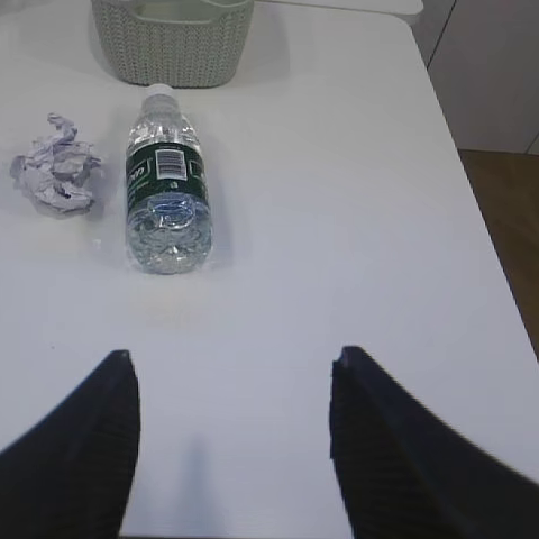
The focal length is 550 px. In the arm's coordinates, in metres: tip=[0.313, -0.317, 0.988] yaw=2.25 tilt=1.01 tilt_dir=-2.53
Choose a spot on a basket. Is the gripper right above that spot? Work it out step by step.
Basket: pixel (180, 44)
Where the gripper would land: (186, 516)
Gap right in the image ≈ -0.019 m
Gap up in the image ≈ 0.391 m
Image right, in the arm's axes = (cos(yaw), sin(yaw)) = (cos(2.25), sin(2.25)) = (-0.628, 0.778)
Image up, in the arm's axes = (-sin(yaw), cos(yaw)) = (-0.778, -0.628)
Move = gap right * image right + gap up * image up = -0.019 * (-0.628, 0.778) + 0.391 * (-0.778, -0.628) = (-0.292, -0.260) m
Target = tip + move = (0.313, -0.317) + (-0.292, -0.260) = (0.021, -0.577) m
Length of the move = sqrt((-0.292)^2 + (-0.260)^2) = 0.391 m
Lined up (within 0.02 m)? 0.391 >= 0.02, so no
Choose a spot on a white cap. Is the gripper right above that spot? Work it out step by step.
White cap: pixel (157, 89)
Where the gripper would land: (186, 516)
Gap right in the image ≈ -0.036 m
Gap up in the image ≈ 0.334 m
Image right, in the arm's axes = (cos(yaw), sin(yaw)) = (cos(2.25), sin(2.25)) = (-0.628, 0.778)
Image up, in the arm's axes = (-sin(yaw), cos(yaw)) = (-0.778, -0.628)
Move = gap right * image right + gap up * image up = -0.036 * (-0.628, 0.778) + 0.334 * (-0.778, -0.628) = (-0.237, -0.238) m
Target = tip + move = (0.313, -0.317) + (-0.237, -0.238) = (0.076, -0.555) m
Length of the move = sqrt((-0.237)^2 + (-0.238)^2) = 0.336 m
Lined up (within 0.02 m)? 0.336 >= 0.02, so no
